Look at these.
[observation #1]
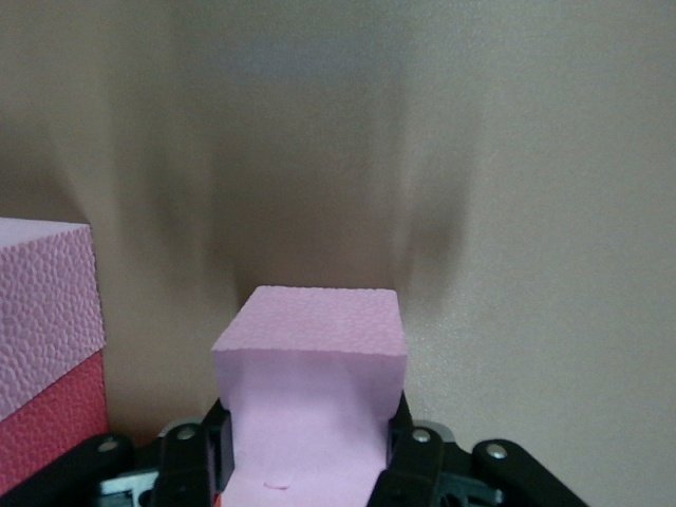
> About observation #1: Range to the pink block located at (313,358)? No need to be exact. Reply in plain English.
12 centimetres or so.
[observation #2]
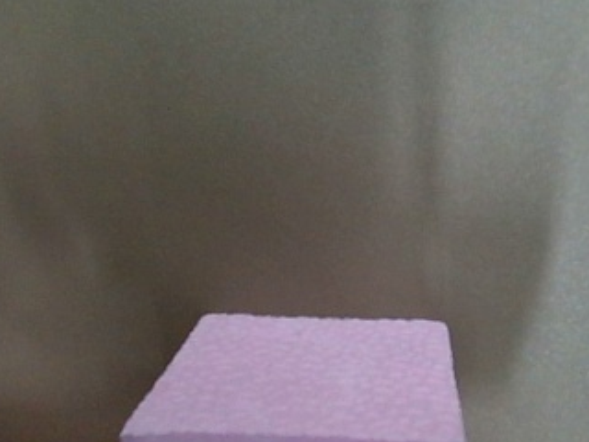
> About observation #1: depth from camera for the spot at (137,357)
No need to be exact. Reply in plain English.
The spot at (137,357) sits about 19 centimetres away.
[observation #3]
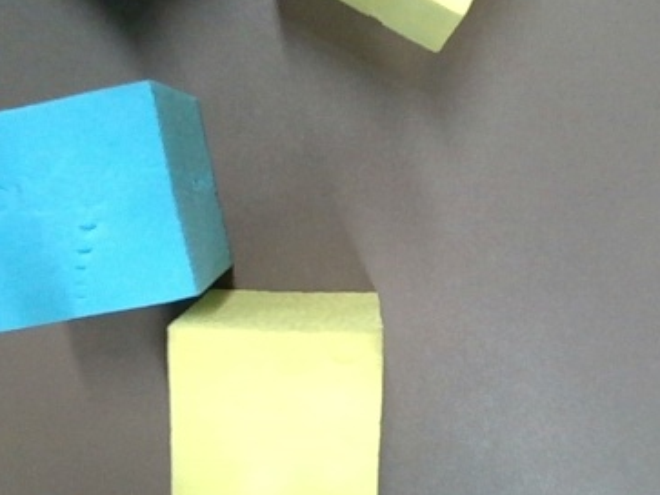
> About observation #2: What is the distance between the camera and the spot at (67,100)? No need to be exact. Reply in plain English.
17 centimetres, roughly.
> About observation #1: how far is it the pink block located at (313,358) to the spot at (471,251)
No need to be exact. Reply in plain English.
9 centimetres
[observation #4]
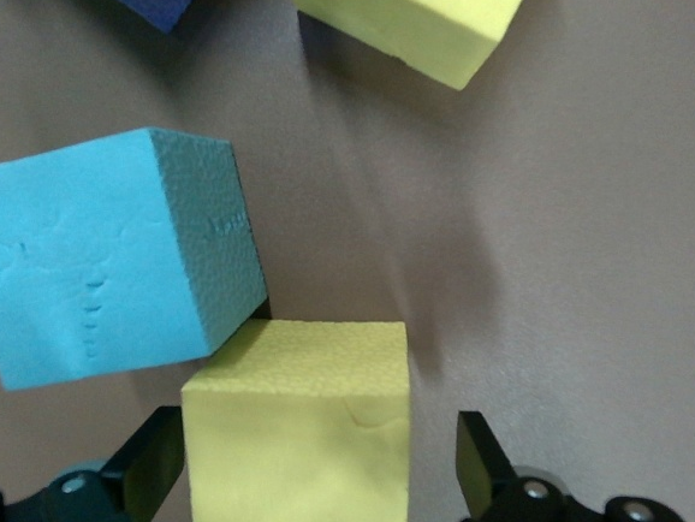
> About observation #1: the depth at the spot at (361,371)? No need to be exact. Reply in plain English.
12 centimetres, roughly.
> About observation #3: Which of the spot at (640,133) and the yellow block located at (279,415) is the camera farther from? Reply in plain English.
The more distant is the spot at (640,133).
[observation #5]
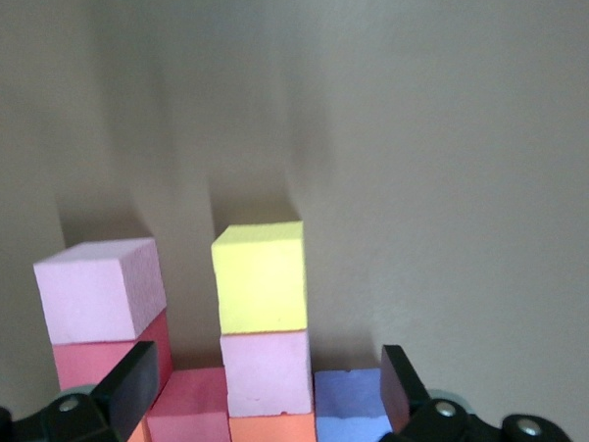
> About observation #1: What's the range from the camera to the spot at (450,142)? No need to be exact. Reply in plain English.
The spot at (450,142) sits about 16 centimetres away.
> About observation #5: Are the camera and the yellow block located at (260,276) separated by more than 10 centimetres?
Yes.
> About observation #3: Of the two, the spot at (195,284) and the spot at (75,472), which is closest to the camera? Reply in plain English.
Going with the spot at (195,284).
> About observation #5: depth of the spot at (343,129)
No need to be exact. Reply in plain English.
Roughly 29 centimetres.
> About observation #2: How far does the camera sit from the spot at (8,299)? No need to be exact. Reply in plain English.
About 18 centimetres.
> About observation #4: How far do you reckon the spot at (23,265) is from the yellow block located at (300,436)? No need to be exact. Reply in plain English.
It's about 8 centimetres.
